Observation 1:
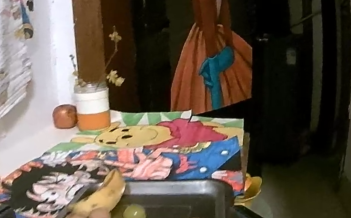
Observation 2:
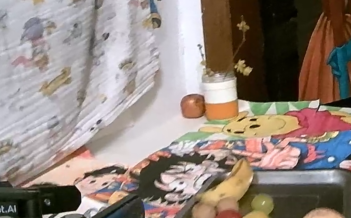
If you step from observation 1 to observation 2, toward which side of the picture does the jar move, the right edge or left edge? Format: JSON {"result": "right edge"}
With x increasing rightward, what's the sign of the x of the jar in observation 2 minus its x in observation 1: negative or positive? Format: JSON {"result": "positive"}
